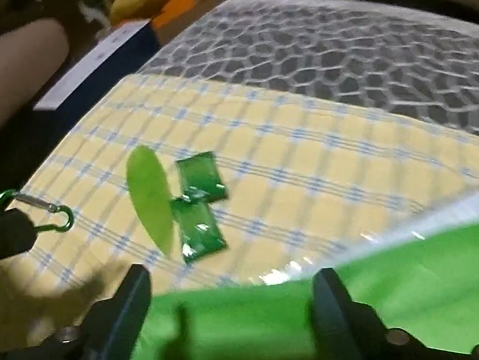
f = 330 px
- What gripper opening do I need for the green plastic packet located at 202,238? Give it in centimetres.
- It measures about 2.5cm.
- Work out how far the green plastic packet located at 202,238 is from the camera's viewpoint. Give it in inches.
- I'd say 8.5in.
